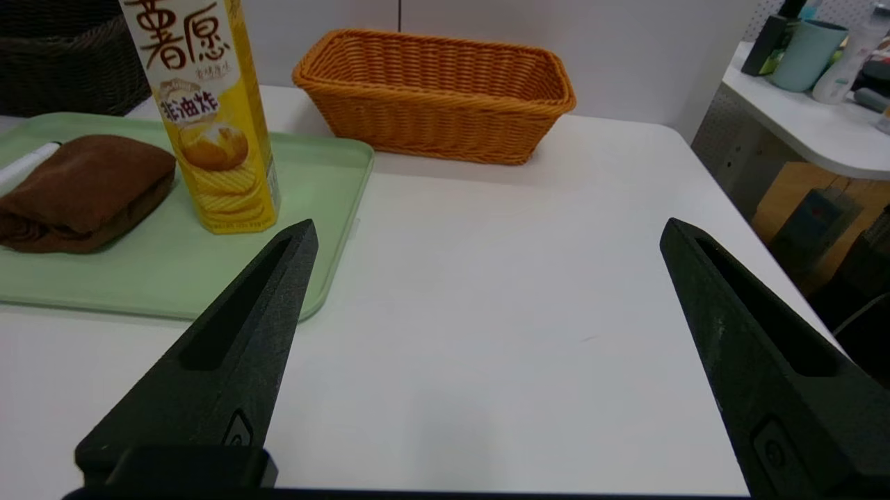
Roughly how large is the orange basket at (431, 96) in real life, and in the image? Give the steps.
Actual size ≈ 27.0 cm
Edges: (294, 83), (568, 110)
Size in pixels = √((568 - 294)² + (110 - 83)²) = 275 px
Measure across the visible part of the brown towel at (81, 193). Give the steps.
Actual size ≈ 8.8 cm
Edges: (50, 157), (117, 236)
Size in pixels = √((117 - 50)² + (236 - 157)²) = 104 px
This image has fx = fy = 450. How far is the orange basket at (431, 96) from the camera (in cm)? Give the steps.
Depth = focal length × actual size / size in pixels = 450 × 27.0 / 275 = 44.2 cm
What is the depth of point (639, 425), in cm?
28.5
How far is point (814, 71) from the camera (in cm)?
76.7
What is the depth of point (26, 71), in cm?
46.2
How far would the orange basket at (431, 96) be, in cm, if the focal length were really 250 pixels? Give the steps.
Depth = focal length × actual size / size in pixels = 250 × 27.0 / 275 = 24.5 cm
